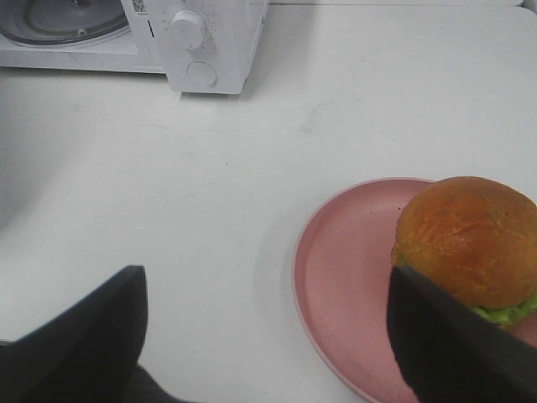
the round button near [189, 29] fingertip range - 38.5 cm
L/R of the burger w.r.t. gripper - Right
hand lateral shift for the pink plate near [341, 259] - 7.1 cm to the right
